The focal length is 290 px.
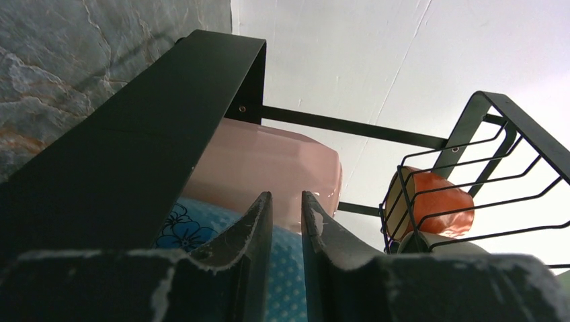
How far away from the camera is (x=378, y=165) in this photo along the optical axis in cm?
58.4

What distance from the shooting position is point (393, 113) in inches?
18.93

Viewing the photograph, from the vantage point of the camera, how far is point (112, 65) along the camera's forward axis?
0.15 m

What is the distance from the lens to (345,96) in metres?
0.47

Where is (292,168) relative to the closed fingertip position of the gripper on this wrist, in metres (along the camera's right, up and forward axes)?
(0.004, 0.014, 0.038)

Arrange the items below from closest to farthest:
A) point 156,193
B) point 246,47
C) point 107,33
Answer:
point 156,193 < point 107,33 < point 246,47

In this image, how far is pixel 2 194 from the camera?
8.7 cm

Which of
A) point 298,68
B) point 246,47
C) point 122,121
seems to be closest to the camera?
point 122,121

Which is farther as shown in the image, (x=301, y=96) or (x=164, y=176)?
(x=301, y=96)

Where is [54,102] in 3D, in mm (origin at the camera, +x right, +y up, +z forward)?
(-98, 25, 120)

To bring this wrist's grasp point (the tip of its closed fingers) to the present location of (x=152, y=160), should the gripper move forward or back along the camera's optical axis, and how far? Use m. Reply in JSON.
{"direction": "back", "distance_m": 0.044}

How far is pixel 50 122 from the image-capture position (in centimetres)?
12.0

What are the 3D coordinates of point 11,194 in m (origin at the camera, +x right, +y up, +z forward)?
(-0.084, -0.010, 0.087)

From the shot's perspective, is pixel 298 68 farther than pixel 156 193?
Yes

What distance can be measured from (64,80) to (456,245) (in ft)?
0.78

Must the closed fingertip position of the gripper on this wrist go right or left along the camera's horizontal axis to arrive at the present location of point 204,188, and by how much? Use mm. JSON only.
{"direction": "left", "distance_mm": 52}

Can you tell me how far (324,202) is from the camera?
7.10 inches

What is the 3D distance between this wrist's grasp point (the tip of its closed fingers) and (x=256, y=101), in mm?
100

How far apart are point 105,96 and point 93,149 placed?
5.9 centimetres

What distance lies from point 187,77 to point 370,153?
463 mm

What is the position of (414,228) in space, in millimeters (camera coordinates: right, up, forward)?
(92, -49, 213)

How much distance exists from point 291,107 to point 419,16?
227 millimetres

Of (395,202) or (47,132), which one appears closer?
(47,132)

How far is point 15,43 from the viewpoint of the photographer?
3.96 inches

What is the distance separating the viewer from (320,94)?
0.47 metres

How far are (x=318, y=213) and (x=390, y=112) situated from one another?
16.30 inches

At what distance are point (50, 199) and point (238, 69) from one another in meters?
0.10
